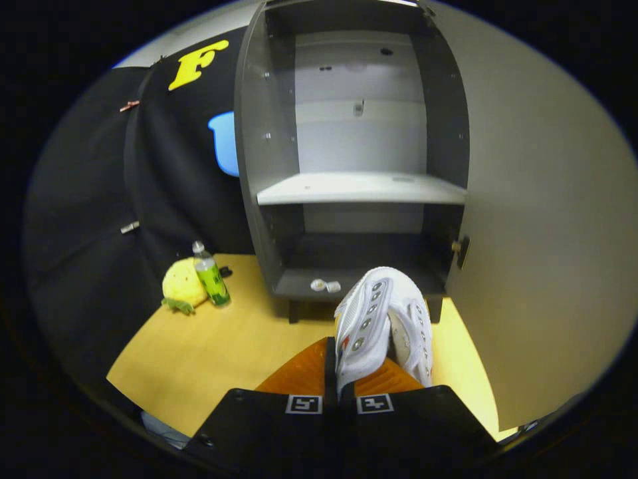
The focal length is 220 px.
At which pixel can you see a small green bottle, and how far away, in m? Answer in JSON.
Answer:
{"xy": [210, 276], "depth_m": 0.481}

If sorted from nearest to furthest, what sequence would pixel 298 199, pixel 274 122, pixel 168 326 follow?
1. pixel 298 199
2. pixel 274 122
3. pixel 168 326

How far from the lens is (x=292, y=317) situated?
0.464 meters

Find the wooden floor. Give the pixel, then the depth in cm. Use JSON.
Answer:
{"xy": [222, 352], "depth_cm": 38.5}

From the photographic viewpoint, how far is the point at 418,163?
51.7 centimetres

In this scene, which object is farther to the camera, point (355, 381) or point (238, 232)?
point (238, 232)

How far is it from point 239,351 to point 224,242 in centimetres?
52.3

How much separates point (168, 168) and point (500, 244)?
99.2cm

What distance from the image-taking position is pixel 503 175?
0.180 meters

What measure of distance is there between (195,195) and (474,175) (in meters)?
0.839

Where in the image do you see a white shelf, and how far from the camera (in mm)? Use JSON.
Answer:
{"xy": [361, 189], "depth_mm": 330}

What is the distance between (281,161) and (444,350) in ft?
1.854

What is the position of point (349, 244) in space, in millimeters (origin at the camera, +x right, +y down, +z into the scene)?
(77, 14, 551)

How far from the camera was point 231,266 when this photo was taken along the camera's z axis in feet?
2.412

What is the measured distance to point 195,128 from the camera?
0.602m

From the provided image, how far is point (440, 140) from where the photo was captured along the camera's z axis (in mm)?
378

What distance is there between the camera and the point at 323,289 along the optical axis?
38.9 centimetres

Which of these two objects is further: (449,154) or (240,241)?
(240,241)

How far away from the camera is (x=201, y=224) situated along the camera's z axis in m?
0.769

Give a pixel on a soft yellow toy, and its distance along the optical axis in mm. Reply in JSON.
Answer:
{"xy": [182, 285], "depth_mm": 497}

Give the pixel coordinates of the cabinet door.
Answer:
(548, 219)

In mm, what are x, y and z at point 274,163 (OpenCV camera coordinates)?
(-90, -169, 399)

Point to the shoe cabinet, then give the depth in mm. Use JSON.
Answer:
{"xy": [361, 159], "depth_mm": 543}
